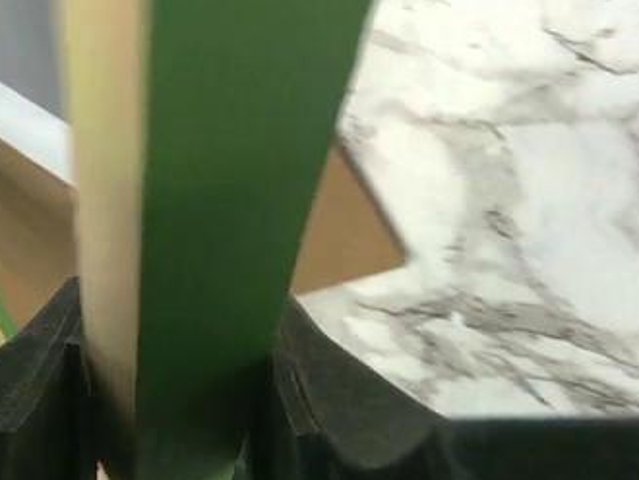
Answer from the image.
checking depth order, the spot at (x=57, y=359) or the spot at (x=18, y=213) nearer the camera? The spot at (x=57, y=359).
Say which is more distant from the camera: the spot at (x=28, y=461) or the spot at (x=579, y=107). The spot at (x=579, y=107).
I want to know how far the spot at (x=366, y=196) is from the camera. 30.6 cm.
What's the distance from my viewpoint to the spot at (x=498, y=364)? 32.2 cm.
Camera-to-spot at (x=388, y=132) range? 29.0 cm.
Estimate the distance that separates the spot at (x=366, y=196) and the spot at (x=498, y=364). 8.7 cm.
